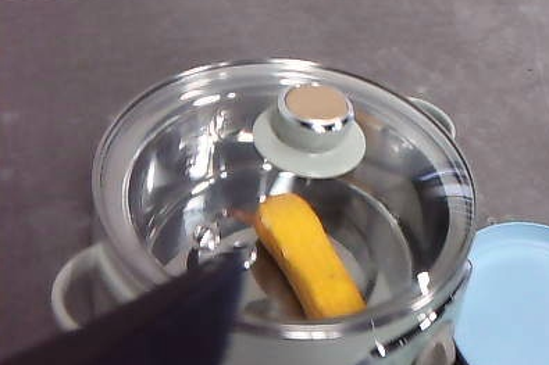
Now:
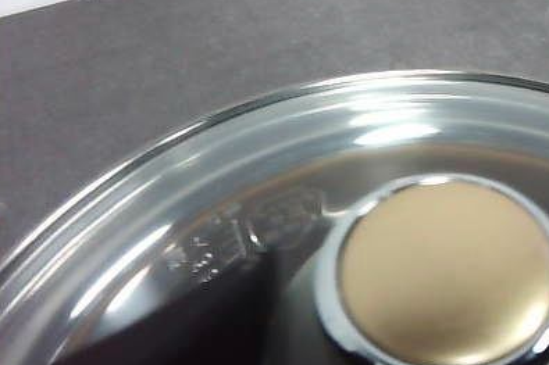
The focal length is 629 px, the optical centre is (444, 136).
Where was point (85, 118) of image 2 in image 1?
[62, 74]
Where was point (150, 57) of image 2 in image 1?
[106, 41]
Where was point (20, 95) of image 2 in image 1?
[11, 52]
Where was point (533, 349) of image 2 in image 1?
[338, 123]
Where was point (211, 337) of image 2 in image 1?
on the gripper
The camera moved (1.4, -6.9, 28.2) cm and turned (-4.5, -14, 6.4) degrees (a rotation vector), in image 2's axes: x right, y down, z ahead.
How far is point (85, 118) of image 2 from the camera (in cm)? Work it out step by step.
Same point in image 1: (62, 74)
Lens distortion: small
With the camera's turn undone = (62, 74) rotated by (4.5, 14, -6.4) degrees = (240, 64)
Parallax in x = 240 - 85 = 155 px
Pixels from centre = 240 - 444 = -204 px
Depth = (focal length × move right - pixels from centre × move ahead) / parallax = (629 × 1.4 - (-204) × 28.2) / 155 = (880.6 - (-5752.8)) / 155 = 6633.4 / 155 = 42.8 cm
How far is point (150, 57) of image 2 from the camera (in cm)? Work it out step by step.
Same point in image 1: (106, 41)
Lens distortion: small
With the camera's turn undone = (106, 41) rotated by (4.5, 14, -6.4) degrees = (271, 28)
Parallax in x = 271 - 150 = 121 px
Pixels from centre = 271 - 444 = -173 px
Depth = (focal length × move right - pixels from centre × move ahead) / parallax = (629 × 1.4 - (-173) × 28.2) / 121 = (880.6 - (-4878.6)) / 121 = 5759.2 / 121 = 47.6 cm
